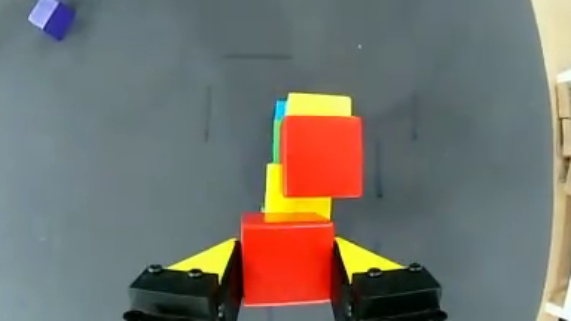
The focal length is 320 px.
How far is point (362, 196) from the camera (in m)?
0.23
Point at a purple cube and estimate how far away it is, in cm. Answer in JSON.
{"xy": [51, 14], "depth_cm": 19.9}
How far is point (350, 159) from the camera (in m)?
0.12
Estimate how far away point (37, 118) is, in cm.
21.5
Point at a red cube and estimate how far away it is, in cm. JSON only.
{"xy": [321, 147], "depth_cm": 11.4}
